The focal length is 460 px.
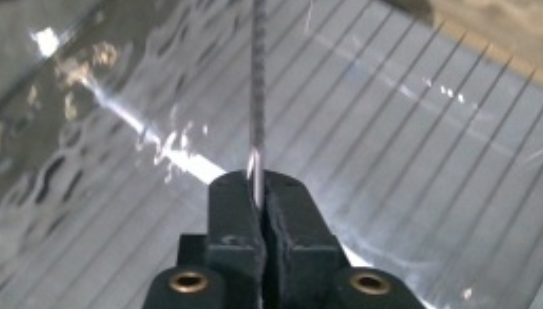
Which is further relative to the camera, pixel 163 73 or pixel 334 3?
pixel 334 3

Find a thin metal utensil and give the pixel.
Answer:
[256,79]

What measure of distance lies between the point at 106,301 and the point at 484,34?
7.28 inches

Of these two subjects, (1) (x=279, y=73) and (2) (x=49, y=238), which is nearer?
(2) (x=49, y=238)

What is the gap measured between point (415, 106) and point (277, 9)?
2.80 inches

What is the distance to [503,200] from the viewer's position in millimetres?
182

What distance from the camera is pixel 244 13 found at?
7.80 inches

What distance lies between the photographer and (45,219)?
0.160m

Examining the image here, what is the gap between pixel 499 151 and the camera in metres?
0.190

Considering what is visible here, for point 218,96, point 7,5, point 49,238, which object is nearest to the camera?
point 7,5

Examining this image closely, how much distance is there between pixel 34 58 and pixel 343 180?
0.116m

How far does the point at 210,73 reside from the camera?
18.6 cm

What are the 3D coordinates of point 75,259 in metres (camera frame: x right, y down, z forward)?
(-0.071, 0.038, 0.157)

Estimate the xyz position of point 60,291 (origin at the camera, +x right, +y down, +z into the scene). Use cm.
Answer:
(-7.5, 4.8, 15.2)

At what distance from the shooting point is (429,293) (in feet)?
0.548

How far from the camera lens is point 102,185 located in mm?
166

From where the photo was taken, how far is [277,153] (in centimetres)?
18.0
